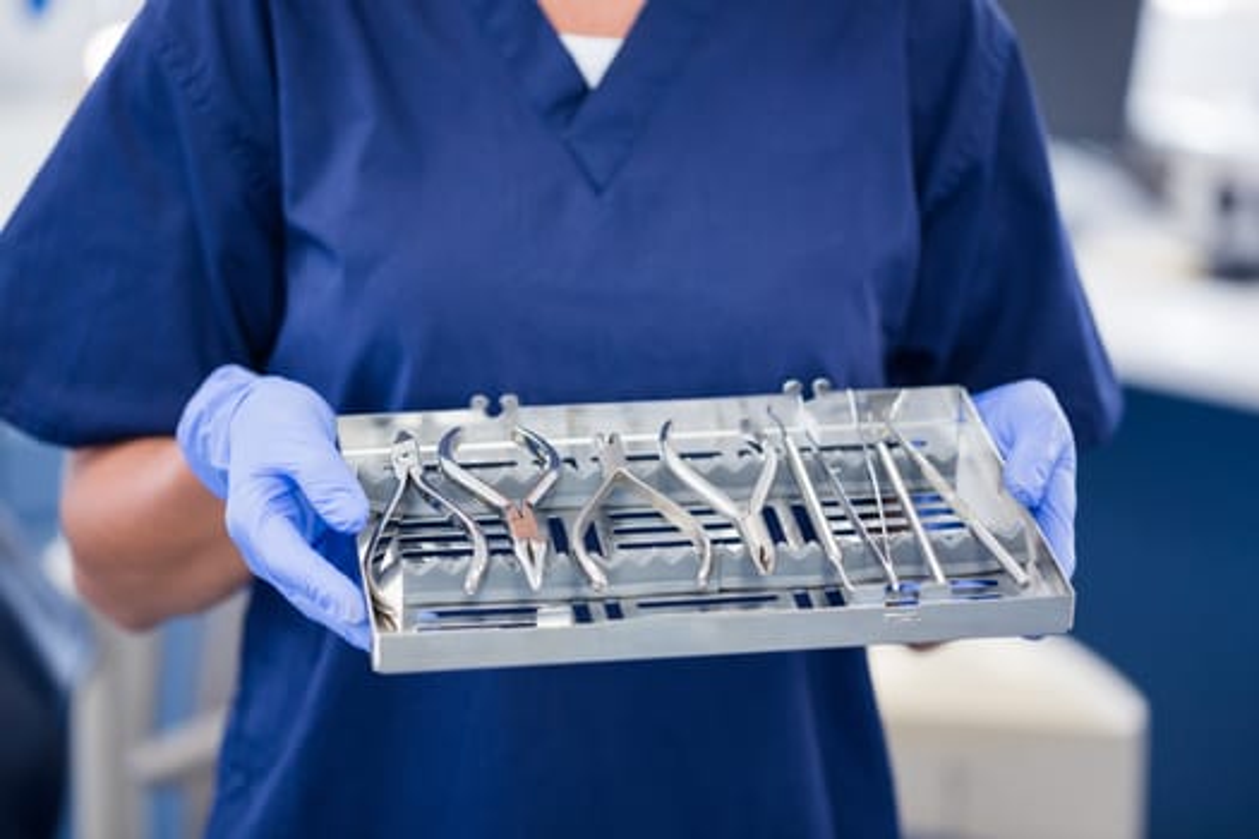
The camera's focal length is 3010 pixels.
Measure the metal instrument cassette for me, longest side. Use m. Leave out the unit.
0.29
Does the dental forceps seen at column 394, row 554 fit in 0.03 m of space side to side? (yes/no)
no
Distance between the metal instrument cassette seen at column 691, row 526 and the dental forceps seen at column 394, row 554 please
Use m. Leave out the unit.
0.13
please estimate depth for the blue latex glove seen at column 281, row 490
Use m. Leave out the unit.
1.29
